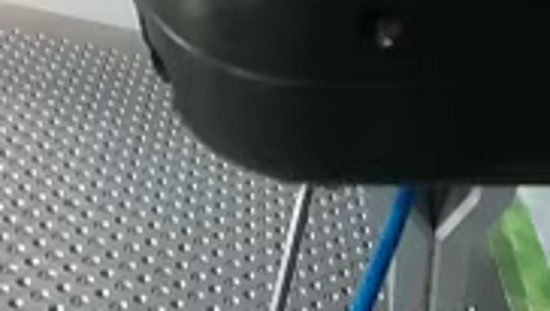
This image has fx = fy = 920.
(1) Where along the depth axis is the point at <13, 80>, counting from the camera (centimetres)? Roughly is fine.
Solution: approximately 74 cm
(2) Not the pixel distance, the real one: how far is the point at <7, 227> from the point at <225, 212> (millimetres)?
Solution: approximately 140 mm
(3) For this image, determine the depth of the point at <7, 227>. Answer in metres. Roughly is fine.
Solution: approximately 0.55 m
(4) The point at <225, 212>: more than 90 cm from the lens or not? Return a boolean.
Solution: false
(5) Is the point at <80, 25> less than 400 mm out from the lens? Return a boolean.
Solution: false
